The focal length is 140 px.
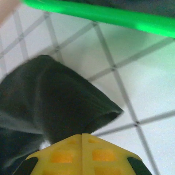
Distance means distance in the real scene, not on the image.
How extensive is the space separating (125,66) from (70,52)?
0.399 feet

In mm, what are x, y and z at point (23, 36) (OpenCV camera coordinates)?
(-176, -139, 384)

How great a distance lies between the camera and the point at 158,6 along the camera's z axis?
22.3 centimetres

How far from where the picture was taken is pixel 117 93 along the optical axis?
0.815ft

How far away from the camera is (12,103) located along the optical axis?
13.00 inches

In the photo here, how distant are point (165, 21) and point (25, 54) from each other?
335 mm

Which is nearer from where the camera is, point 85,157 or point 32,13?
point 85,157

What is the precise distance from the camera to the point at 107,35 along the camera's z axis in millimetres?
266

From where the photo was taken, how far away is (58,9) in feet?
0.656

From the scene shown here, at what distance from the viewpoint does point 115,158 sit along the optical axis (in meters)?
0.065

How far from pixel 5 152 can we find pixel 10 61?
0.249 meters

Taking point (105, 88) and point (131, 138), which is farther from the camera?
point (105, 88)

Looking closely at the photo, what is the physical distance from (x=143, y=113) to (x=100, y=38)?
0.502 ft

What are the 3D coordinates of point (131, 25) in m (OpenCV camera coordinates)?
(0.046, -0.065, 0.154)

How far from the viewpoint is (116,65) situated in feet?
0.832

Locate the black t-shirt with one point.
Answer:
(53, 102)

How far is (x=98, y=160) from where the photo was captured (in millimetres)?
70

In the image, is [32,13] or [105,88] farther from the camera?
[32,13]
